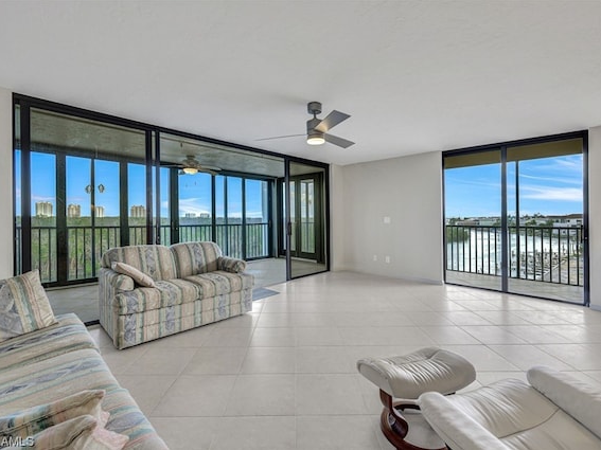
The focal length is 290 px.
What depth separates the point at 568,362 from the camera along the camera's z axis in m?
2.36

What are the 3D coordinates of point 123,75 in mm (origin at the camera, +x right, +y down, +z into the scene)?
(-1504, -1270, 2480)

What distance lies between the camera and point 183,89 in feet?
8.95

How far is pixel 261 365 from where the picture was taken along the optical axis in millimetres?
2390

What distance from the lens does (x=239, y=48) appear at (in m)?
2.07

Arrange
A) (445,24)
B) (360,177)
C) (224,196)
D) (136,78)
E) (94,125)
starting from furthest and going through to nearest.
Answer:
(224,196) → (360,177) → (94,125) → (136,78) → (445,24)

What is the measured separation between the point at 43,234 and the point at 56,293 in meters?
0.90

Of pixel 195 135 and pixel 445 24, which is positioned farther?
pixel 195 135

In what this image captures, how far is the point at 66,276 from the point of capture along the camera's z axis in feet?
12.0

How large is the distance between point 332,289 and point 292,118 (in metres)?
2.85

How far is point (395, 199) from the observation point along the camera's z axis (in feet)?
18.8

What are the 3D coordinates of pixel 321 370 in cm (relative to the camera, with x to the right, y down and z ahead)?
(17, 116, 232)

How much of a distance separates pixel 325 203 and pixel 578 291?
4.60m

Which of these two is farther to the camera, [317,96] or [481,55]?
[317,96]

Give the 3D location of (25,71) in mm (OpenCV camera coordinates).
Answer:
(-2265, -1268, 2415)

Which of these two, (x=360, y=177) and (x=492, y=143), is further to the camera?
(x=360, y=177)

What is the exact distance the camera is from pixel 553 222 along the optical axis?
192 inches

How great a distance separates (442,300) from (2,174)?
17.4 feet

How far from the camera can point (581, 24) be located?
5.92 feet

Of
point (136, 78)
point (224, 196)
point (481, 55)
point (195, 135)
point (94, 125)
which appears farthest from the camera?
point (224, 196)

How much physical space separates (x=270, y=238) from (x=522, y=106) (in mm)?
6758

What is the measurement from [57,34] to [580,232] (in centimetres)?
673

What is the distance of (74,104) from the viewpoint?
310cm
